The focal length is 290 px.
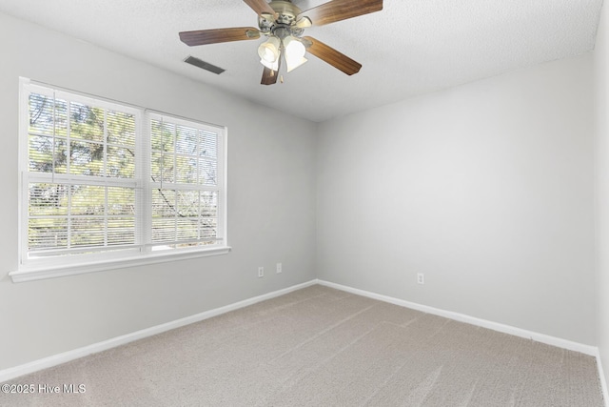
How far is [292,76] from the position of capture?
2842 mm

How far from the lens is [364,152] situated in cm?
382

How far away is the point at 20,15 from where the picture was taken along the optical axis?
6.54ft

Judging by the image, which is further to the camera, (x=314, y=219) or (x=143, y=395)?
(x=314, y=219)

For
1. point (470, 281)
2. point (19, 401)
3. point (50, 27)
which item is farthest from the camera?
point (470, 281)

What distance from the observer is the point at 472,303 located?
9.62ft

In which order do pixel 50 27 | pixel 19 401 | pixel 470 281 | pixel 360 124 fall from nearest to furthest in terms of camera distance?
pixel 19 401, pixel 50 27, pixel 470 281, pixel 360 124

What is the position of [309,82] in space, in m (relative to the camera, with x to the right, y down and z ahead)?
(0.05, -1.24, 2.97)

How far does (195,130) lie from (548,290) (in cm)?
364

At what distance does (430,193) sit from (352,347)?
1845mm

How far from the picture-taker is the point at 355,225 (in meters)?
3.92

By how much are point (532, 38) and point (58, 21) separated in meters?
3.46

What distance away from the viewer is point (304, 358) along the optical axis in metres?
2.25

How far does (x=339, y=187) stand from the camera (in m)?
4.11

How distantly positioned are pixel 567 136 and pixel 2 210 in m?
4.32

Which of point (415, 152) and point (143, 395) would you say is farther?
point (415, 152)

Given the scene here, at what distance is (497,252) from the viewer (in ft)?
9.14

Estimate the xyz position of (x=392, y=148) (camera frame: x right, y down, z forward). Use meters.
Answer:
(1.08, -0.67, 3.55)

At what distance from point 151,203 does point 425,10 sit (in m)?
2.67

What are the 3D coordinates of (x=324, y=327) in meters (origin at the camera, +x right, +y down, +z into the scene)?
(0.19, 1.20, 2.81)

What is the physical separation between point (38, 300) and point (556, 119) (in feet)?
14.2

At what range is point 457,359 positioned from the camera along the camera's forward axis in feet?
7.34

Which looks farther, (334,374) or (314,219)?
(314,219)
